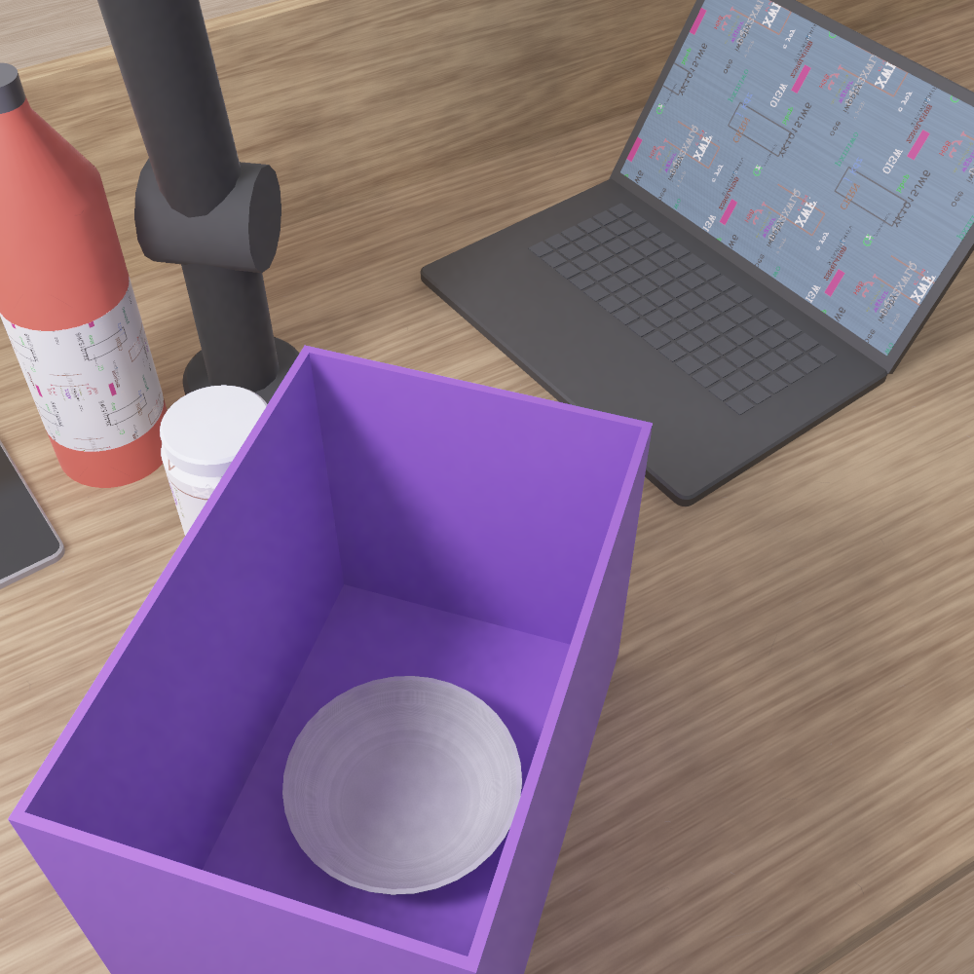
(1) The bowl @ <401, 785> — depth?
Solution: 72.8 cm
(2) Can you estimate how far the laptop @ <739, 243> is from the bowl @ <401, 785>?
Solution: 57.7 cm
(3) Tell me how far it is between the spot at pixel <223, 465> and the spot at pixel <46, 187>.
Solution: 19.9 cm
